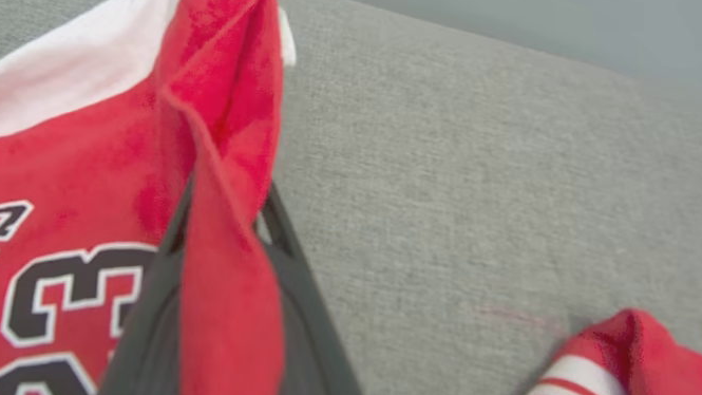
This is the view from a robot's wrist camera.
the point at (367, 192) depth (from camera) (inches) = 7.6
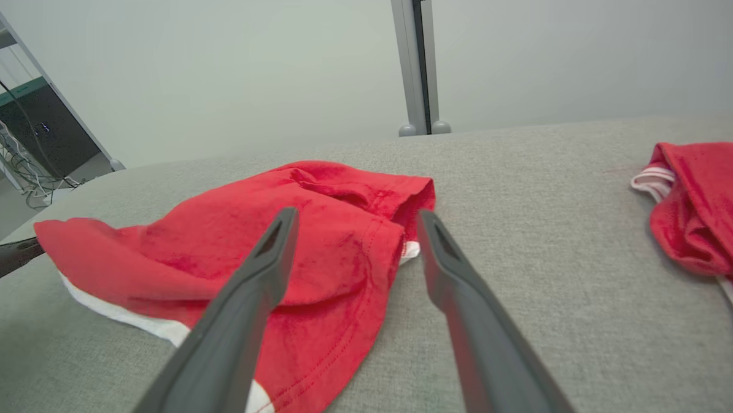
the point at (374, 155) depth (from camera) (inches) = 13.7
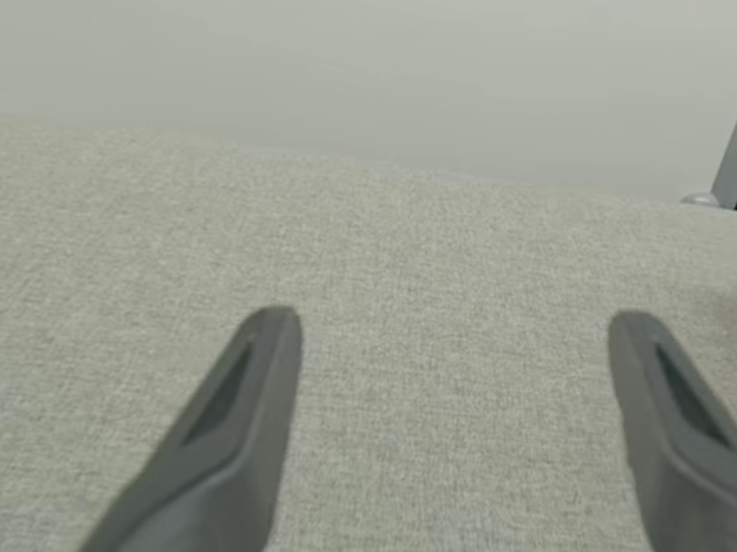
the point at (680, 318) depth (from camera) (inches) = 12.4
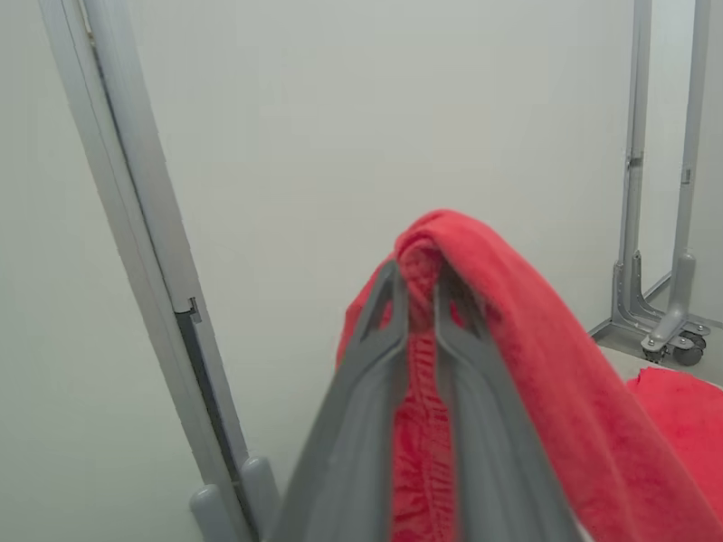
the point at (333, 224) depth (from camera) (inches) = 25.0
